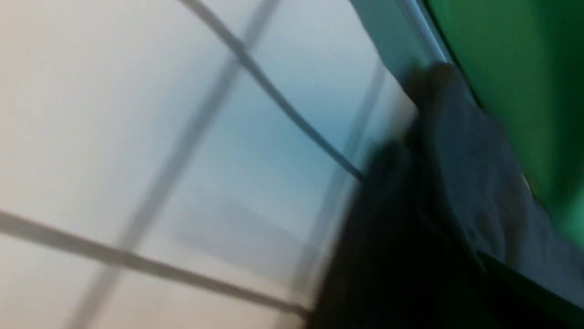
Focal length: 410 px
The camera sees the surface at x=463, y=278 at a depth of 10 centimeters.
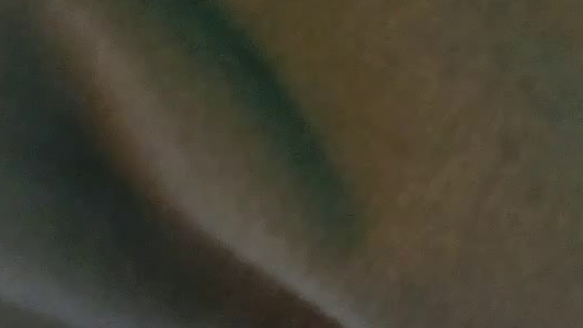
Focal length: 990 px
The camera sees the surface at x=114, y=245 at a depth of 18 centimeters.
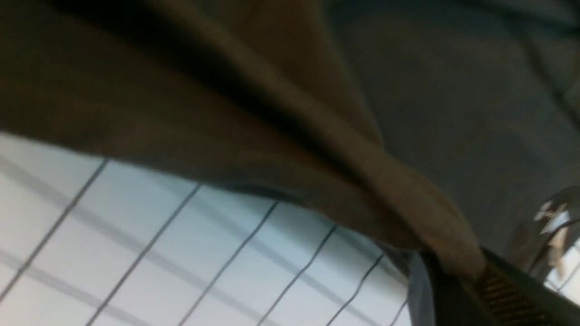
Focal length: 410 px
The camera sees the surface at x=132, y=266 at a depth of 24 centimeters.
